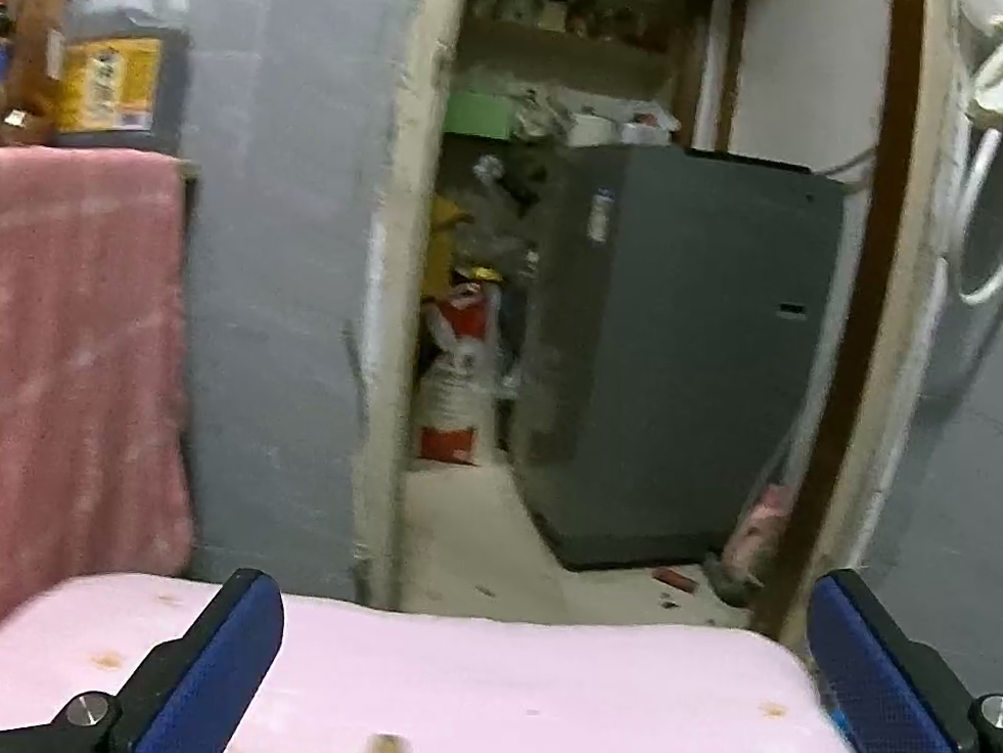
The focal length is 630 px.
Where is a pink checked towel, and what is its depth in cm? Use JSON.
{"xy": [20, 373], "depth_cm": 28.4}
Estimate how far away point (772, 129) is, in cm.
146.6
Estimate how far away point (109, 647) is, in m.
0.238
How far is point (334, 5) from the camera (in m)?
0.540
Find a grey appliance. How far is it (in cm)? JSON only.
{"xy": [685, 271], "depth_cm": 108.7}
